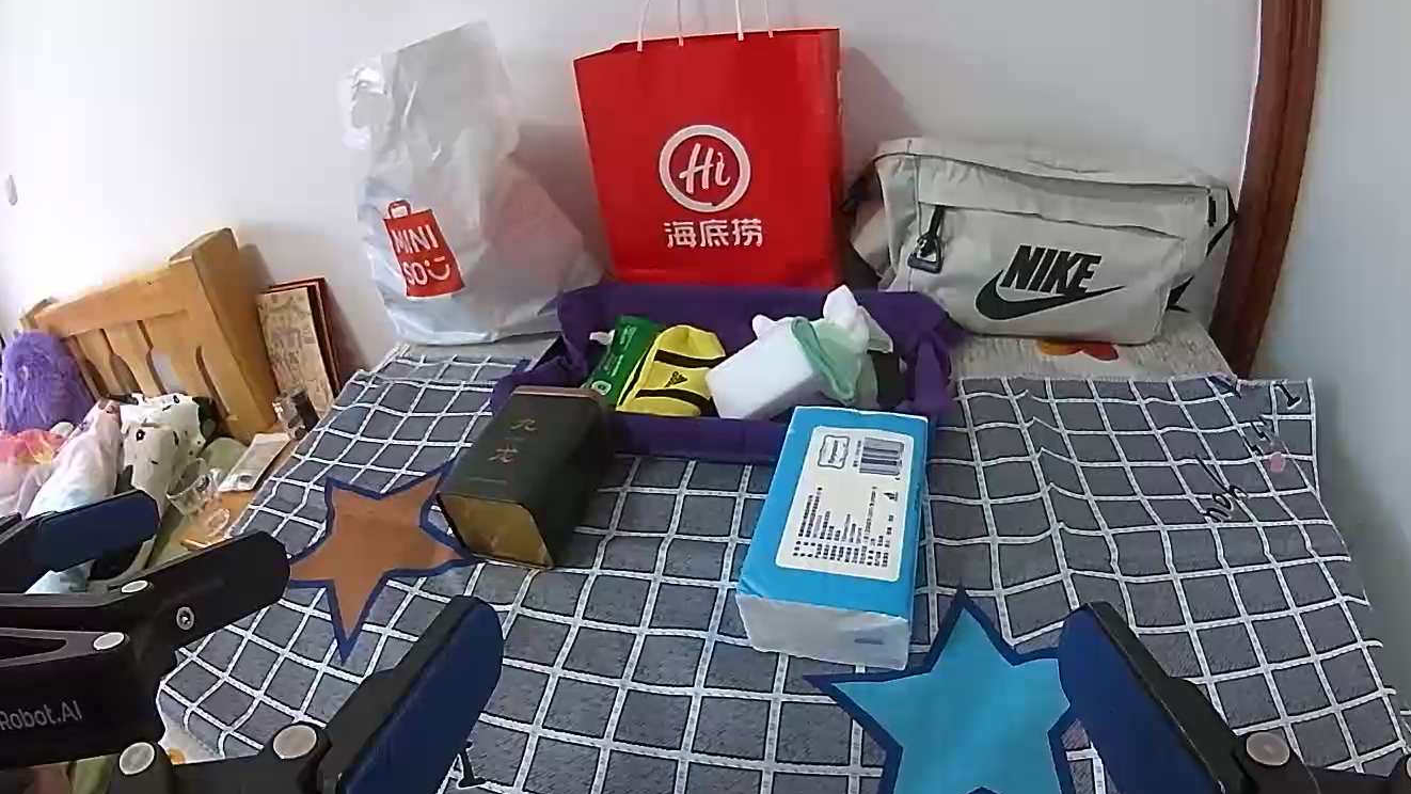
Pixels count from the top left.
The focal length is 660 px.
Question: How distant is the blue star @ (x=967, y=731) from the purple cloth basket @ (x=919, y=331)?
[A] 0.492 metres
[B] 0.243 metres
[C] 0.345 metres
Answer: C

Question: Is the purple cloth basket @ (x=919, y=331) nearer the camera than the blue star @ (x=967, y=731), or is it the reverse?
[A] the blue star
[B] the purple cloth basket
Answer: A

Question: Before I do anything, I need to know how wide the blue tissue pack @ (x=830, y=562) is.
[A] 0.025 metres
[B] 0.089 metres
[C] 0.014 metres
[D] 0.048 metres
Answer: B

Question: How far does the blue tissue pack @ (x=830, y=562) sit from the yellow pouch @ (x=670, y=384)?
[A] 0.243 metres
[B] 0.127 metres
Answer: A

